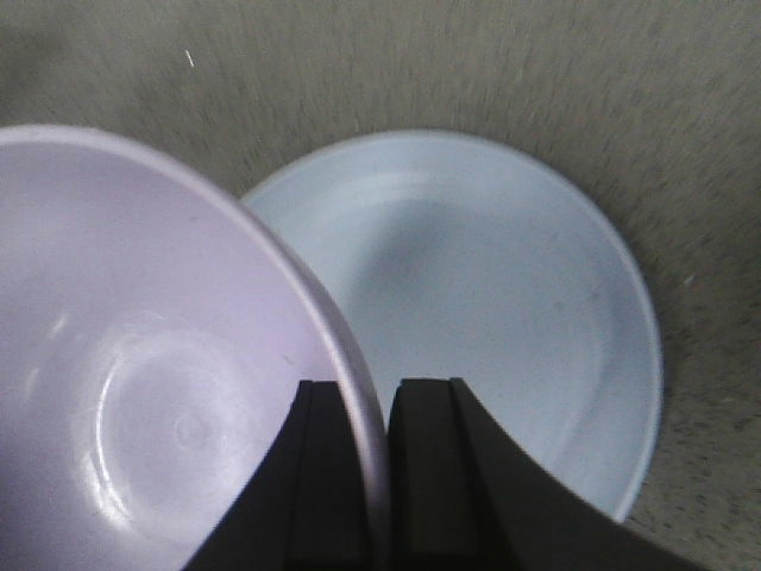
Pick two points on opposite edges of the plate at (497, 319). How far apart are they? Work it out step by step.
Actual span ~ 19.4 cm
Edges: (374, 134), (626, 513)
Apparent span = sqrt((626 - 374)**2 + (513 - 134)**2) = 455 px
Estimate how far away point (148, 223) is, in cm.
13.7
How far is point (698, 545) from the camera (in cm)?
23.0
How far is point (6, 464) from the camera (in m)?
0.155
